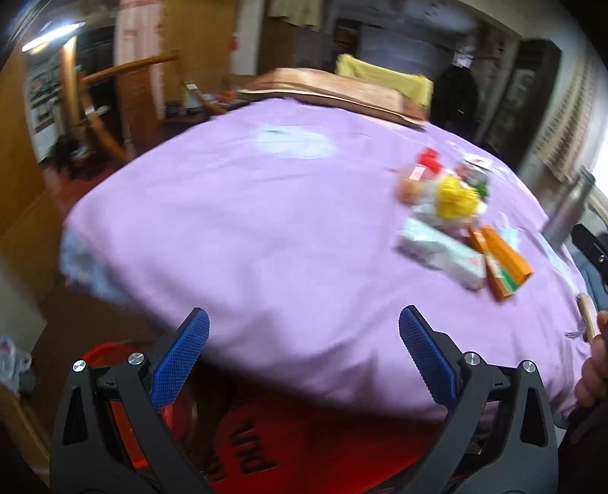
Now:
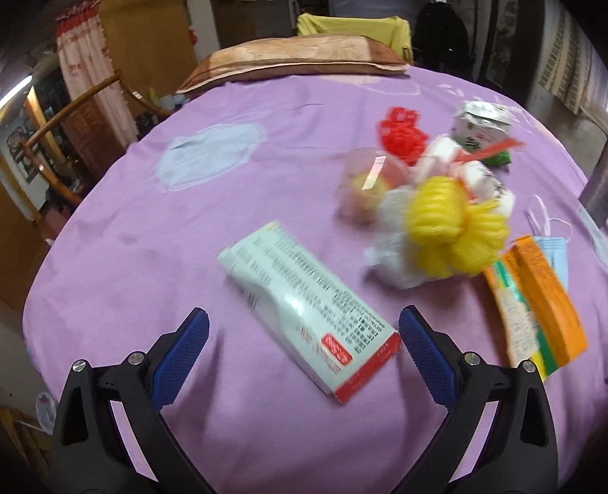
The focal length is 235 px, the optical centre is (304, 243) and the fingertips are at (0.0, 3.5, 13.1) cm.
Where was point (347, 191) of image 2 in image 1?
[400, 183]
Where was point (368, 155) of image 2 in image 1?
[415, 168]
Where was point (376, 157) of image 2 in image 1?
[416, 166]
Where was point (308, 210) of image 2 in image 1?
[377, 190]
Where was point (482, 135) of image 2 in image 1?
[472, 175]
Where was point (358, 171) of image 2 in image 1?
[409, 174]
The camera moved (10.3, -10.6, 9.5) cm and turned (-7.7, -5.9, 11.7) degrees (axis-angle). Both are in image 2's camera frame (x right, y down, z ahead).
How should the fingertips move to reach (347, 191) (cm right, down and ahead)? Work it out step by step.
In image 1: (400, 183)
Lens distortion: too large to triangulate
Depth ≈ 16.0 cm
Right of the camera ≈ 3.0 cm
Down from the camera ≈ -3.7 cm
Offset = (right, down, depth) − fingertips = (3.0, -3.7, 16.0) − (0.0, 3.5, 13.1) = (3.0, -7.2, 2.9) cm
Between the fingers? no
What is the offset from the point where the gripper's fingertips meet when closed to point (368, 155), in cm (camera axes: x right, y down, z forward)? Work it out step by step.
In image 1: (415, 168)
Lens distortion: too large to triangulate
Depth ≈ 15.0 cm
Right of the camera ≈ 4.4 cm
Down from the camera ≈ -6.1 cm
Offset = (right, down, depth) − fingertips = (4.4, -6.1, 15.0) − (0.0, 3.5, 13.1) = (4.4, -9.6, 1.9) cm
Between the fingers? no
